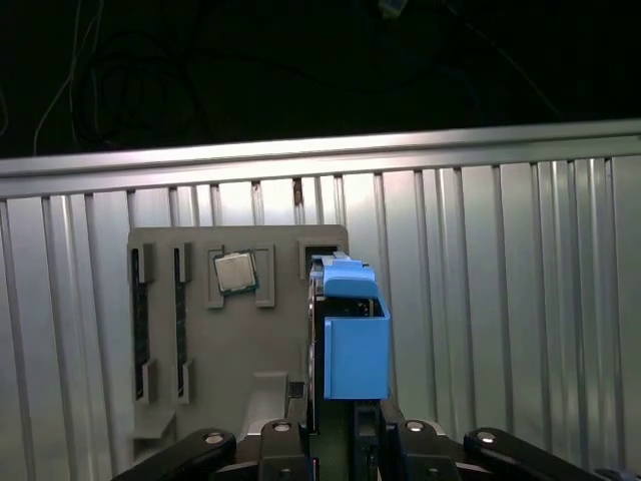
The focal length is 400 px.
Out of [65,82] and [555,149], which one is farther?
[65,82]

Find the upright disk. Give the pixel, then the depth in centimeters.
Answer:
[356, 346], 11.5 centimeters

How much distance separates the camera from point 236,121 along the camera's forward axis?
113.8 cm

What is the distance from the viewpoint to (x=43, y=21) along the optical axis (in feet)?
3.70

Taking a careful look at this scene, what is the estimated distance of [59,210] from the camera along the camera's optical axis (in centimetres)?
37.2

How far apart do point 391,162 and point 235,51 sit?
0.95m

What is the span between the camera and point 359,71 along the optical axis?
45.34 inches

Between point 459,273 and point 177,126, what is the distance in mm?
986

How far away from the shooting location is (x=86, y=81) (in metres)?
1.13

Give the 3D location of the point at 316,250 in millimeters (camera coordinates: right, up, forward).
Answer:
(-4, -4, 371)

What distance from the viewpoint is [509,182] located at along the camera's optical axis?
0.40 metres

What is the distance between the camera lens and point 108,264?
378 mm

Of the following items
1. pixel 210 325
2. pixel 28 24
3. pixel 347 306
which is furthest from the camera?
pixel 28 24

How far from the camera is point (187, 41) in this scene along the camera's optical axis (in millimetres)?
1135

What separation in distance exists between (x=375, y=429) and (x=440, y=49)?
1274 millimetres

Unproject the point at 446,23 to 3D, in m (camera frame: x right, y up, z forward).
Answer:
(0.374, 0.662, 1.168)

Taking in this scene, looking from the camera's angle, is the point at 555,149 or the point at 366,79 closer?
the point at 555,149

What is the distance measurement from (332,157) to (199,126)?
34.09 inches
